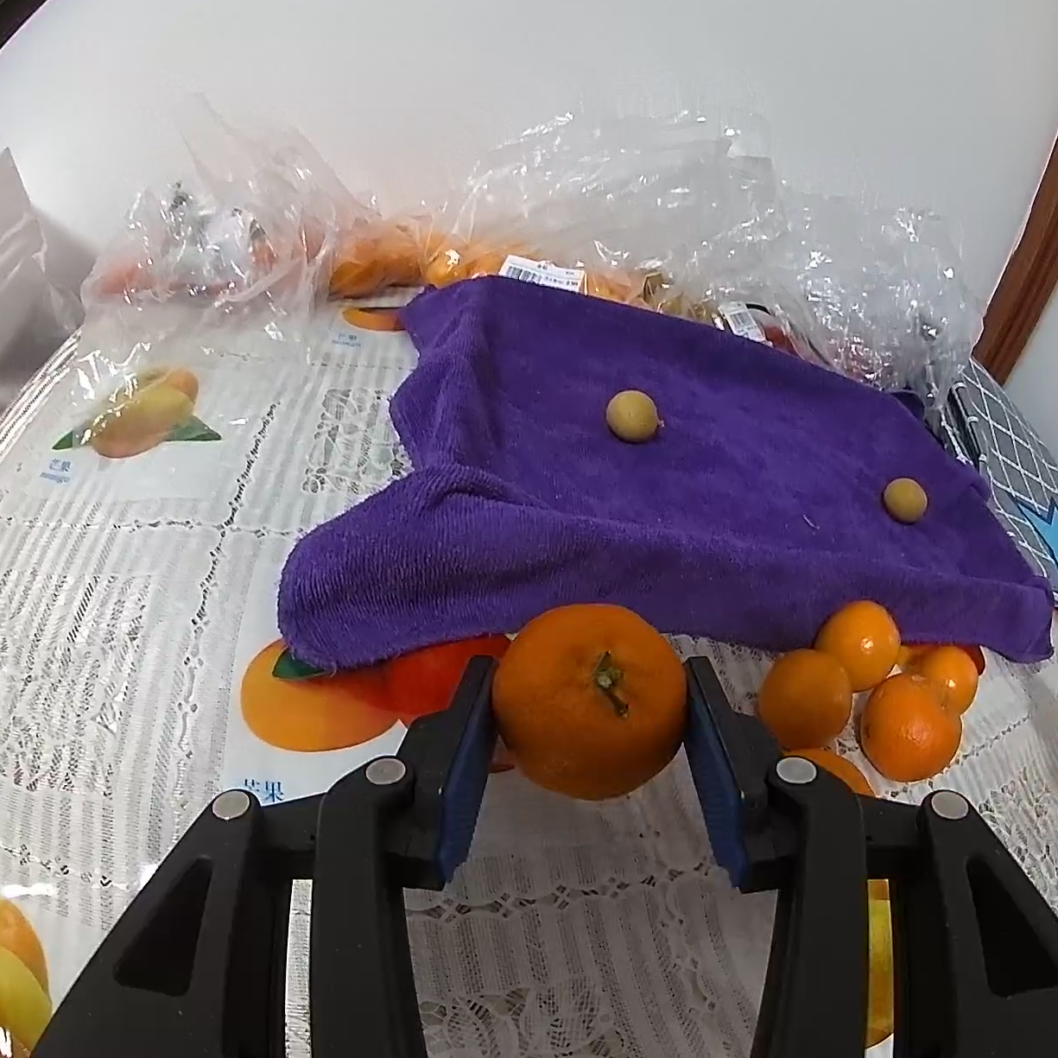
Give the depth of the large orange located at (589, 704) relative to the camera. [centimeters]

9.7 centimeters

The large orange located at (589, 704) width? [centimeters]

3.9 centimeters

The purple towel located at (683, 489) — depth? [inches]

9.2 inches

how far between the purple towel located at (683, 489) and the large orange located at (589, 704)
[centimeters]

15.4 centimeters

